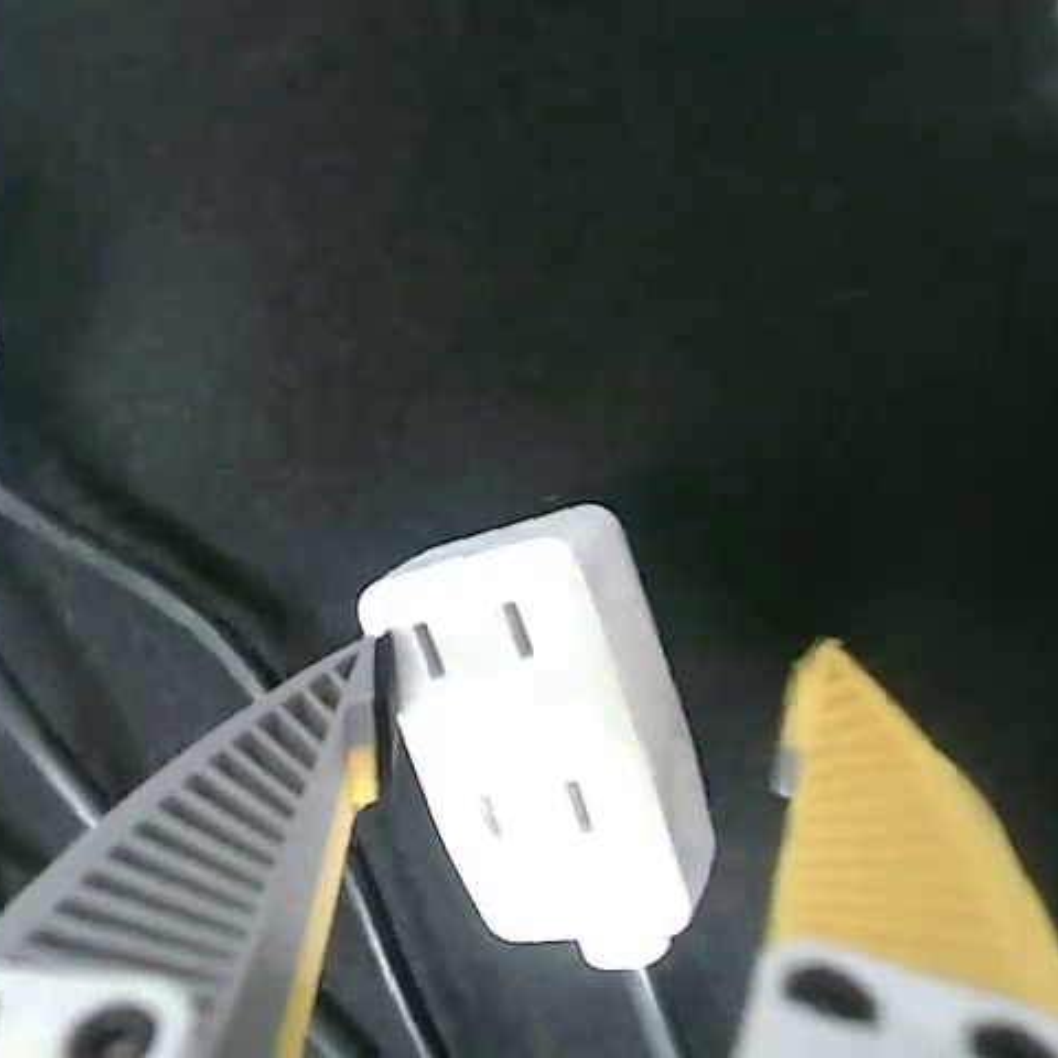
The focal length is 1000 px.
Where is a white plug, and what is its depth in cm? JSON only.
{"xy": [547, 739], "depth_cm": 11.3}
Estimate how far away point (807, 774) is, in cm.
9.1
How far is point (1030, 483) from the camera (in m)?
0.12
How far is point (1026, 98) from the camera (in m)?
0.11
